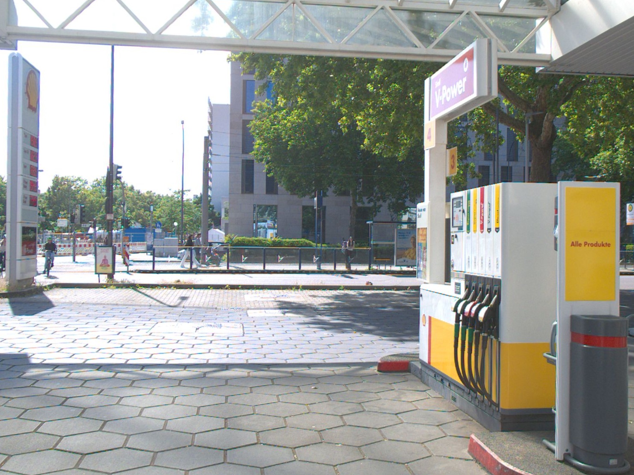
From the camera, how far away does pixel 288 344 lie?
1036 cm

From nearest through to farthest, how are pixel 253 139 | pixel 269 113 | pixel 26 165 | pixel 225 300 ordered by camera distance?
pixel 225 300 → pixel 26 165 → pixel 269 113 → pixel 253 139

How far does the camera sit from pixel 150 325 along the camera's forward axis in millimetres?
12234

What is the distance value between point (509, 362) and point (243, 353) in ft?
15.7

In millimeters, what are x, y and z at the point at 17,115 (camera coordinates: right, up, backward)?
(-8050, 3128, -18504)

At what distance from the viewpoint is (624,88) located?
26.5 metres

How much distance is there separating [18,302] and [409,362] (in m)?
10.9

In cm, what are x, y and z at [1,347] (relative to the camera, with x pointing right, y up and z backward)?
(-438, -145, -959)

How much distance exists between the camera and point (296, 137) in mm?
54178

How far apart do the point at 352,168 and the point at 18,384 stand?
48.8 metres

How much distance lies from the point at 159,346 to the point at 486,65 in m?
5.99

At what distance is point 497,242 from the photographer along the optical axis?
5521mm

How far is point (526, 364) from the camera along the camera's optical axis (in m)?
5.29

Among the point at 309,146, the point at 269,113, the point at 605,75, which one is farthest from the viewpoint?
the point at 269,113

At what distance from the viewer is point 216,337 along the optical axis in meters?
10.8

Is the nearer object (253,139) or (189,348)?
(189,348)

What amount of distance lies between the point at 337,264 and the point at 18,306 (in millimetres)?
27025

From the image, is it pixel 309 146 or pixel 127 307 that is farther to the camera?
pixel 309 146

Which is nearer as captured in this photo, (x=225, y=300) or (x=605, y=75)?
(x=605, y=75)

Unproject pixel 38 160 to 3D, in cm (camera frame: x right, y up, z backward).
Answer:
(-807, 212, -1998)

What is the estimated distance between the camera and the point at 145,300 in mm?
16804

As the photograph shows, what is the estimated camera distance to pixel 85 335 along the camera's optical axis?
1063 cm

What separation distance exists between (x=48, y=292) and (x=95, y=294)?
131 centimetres
